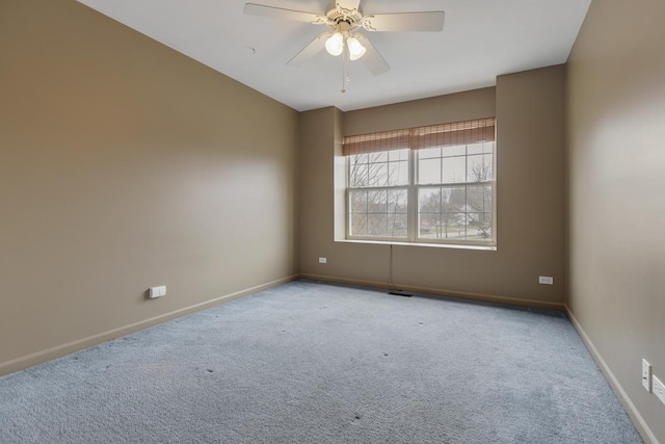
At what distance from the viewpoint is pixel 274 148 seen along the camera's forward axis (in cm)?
440

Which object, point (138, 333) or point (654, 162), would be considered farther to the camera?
point (138, 333)

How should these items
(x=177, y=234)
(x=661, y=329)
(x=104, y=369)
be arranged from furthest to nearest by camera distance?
(x=177, y=234) > (x=104, y=369) > (x=661, y=329)

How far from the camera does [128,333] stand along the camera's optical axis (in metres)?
2.68

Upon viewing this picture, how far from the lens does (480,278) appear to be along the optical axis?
375 cm

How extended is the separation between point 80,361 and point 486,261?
400cm

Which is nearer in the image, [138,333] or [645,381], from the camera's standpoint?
[645,381]

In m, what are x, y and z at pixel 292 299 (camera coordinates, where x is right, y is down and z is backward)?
(-0.49, 0.95, -3.76)

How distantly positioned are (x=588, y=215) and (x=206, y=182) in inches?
141

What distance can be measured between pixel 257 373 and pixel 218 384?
0.24 meters

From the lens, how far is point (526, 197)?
3480mm

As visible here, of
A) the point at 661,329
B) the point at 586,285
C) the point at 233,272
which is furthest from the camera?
the point at 233,272

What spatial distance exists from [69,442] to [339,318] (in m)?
2.12

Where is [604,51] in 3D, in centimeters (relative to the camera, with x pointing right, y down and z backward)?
(182, -114, -206)

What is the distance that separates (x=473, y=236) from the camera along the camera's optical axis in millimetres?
4074

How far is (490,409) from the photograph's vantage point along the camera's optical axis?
5.46ft

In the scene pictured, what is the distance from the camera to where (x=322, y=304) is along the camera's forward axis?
11.8ft

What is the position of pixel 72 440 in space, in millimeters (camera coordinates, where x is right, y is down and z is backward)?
(-1206, 1011, -1425)

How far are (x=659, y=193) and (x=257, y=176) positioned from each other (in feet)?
12.2

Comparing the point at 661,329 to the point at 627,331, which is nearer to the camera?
the point at 661,329

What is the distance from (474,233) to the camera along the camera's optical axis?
13.3ft

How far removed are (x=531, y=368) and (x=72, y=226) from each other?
348 cm

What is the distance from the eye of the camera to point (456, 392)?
5.98 feet
